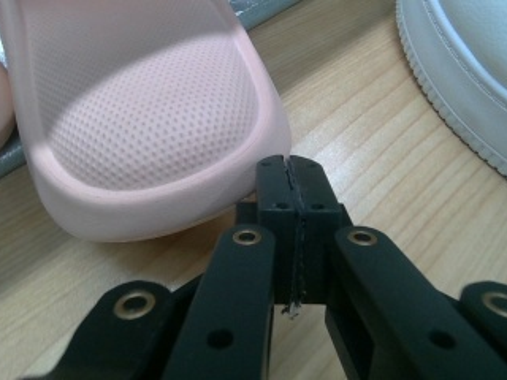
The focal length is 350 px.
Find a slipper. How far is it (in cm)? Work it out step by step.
Location: (152, 117)
Opposite edges: (19, 131), (266, 73)
Apparent size = √((266 − 19)² + (131 − 73)²) = 254 px
Physical size ≈ 7.5 cm
Distance = focal length × physical size / apparent size = 350 × 7.5 / 254 = 10.3 cm
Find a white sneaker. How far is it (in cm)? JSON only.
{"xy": [504, 54], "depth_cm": 13.6}
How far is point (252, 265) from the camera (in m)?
0.07
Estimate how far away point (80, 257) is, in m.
0.13
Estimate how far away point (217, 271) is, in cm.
6.4
